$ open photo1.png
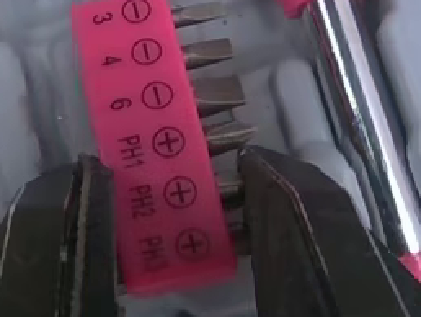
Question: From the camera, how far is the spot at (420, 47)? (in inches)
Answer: 4.1 inches

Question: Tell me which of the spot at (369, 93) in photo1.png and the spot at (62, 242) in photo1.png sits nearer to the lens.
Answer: The spot at (62, 242) in photo1.png

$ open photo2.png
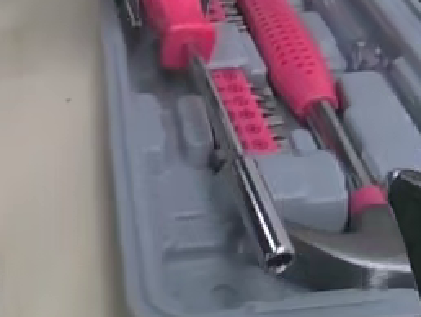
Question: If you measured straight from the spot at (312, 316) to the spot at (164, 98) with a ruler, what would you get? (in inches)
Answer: 4.1 inches

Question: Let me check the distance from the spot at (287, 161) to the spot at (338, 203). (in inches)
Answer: 0.8 inches

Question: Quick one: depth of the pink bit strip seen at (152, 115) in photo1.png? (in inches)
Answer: 4.0 inches

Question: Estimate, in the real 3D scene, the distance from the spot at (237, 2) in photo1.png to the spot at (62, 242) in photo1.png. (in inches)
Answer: 2.4 inches

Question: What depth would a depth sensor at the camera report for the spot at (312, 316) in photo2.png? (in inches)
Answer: 6.3 inches

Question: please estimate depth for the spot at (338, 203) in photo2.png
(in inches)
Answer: 7.5 inches

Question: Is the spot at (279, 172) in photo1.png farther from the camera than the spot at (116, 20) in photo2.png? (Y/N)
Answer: N

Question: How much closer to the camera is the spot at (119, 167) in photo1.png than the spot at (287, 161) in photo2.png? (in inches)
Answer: 4.1 inches

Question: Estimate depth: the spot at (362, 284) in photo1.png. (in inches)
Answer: 2.7 inches

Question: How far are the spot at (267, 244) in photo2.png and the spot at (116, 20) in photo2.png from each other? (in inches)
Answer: 4.9 inches

